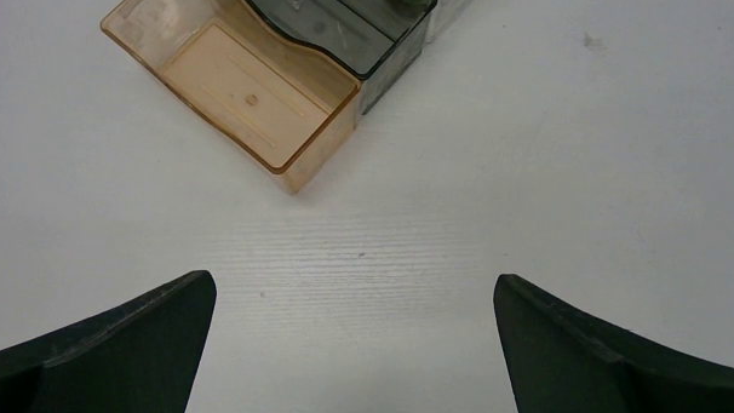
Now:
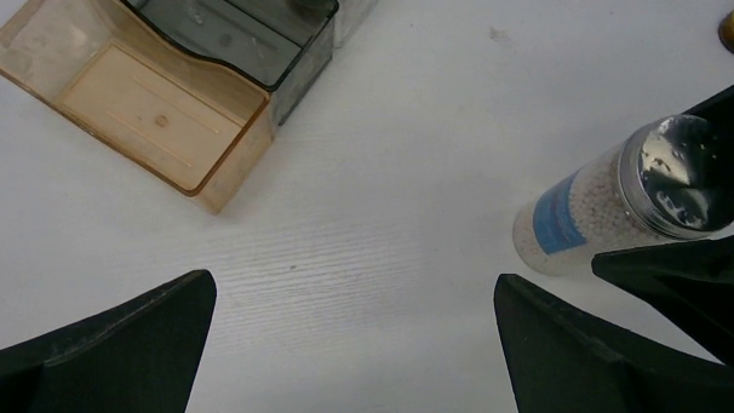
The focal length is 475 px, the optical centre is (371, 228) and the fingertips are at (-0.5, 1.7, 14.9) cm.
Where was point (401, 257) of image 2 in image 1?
[469, 257]
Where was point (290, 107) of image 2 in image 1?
[375, 97]
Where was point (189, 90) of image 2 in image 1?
[281, 73]
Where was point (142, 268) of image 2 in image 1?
[220, 239]
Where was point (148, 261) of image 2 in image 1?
[226, 232]
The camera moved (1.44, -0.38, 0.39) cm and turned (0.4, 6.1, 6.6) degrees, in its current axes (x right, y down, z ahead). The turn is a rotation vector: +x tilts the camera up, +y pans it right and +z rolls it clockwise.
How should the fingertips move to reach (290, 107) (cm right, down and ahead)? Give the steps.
In image 1: (375, 97)
Lens distortion: small, but the parallax is too slight for a reliable depth
Depth by eye ≈ 34.2 cm
Right of the camera = (x − centre x) × depth ÷ focal length = (290 − 371) × 34.2 ÷ 475 = -5.8 cm
Down from the camera = (y − centre y) × depth ÷ focal length = (107 − 228) × 34.2 ÷ 475 = -8.7 cm
From the fingertips = (right, down, depth) − fingertips = (-5.8, -8.7, 34.2) − (-0.5, 1.7, 14.9) = (-5.3, -10.4, 19.3) cm
If I closed now, would that point be between the fingertips? no
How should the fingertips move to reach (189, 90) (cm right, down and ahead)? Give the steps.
In image 1: (281, 73)
Lens distortion: small
With the camera's turn undone = (281, 73) rotated by (-0.4, -6.1, -6.6) degrees = (210, 87)
Parallax in x = 210 − 189 = 21 px
Pixels from centre = 210 − 371 = -161 px
Depth = (focal length × move right − pixels from centre × move ahead) ÷ parallax = (475 × 1.44 − (-161) × 0.39) ÷ 21 = (684 − (-62.79)) ÷ 21 = 746.79 ÷ 21 = 35.6 cm
Right of the camera = (x − centre x) × depth ÷ focal length = (189 − 371) × 35.6 ÷ 475 = -13.6 cm
Down from the camera = (y − centre y) × depth ÷ focal length = (90 − 228) × 35.6 ÷ 475 = -10.3 cm
From the fingertips = (right, down, depth) − fingertips = (-13.6, -10.3, 35.6) − (-0.5, 1.7, 14.9) = (-13.1, -12.0, 20.7) cm
If I closed now, would that point be between the fingertips? no
